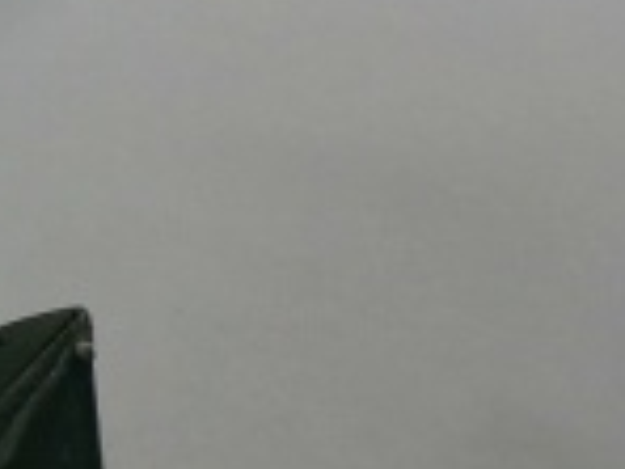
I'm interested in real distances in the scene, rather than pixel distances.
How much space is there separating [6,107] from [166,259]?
65mm

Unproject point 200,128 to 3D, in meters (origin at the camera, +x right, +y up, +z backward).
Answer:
(-0.025, 0.024, -0.217)

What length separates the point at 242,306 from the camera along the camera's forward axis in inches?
7.27

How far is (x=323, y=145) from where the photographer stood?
210 millimetres

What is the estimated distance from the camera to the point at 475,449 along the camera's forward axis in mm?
161

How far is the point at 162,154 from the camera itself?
21.3 cm

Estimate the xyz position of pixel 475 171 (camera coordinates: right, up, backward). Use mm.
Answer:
(36, 14, -201)

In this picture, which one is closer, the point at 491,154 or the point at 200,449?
the point at 200,449

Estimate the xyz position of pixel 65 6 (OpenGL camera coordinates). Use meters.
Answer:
(-0.064, 0.059, -0.250)

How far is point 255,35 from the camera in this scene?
23.5 cm

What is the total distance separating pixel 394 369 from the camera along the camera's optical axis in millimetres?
172

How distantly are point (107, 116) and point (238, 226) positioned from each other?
4.8 centimetres

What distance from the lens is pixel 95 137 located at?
21.8 centimetres

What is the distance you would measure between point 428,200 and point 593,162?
38 mm

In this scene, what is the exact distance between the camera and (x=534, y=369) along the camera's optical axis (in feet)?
0.56

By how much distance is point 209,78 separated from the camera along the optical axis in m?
0.23

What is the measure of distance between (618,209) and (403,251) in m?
0.05

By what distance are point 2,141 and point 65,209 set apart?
0.03 meters

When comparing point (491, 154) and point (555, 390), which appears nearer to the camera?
point (555, 390)

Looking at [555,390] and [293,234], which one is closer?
[555,390]

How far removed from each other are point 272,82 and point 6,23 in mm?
76
